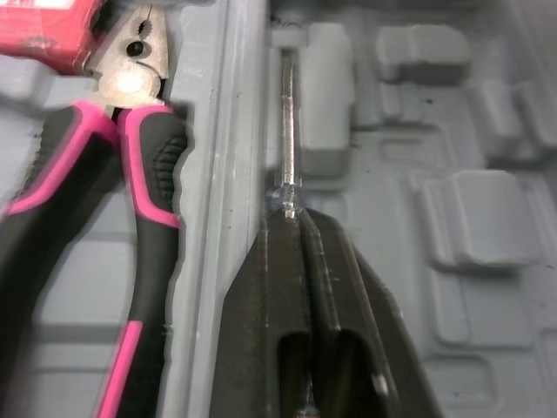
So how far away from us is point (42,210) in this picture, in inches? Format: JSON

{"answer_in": 3.6}

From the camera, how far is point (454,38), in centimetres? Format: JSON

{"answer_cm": 13.1}

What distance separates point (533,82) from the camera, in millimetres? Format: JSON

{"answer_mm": 128}

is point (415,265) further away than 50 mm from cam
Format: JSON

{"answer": true}

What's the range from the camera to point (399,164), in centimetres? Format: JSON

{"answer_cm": 12.0}

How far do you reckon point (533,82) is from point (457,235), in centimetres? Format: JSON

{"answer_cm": 7.5}

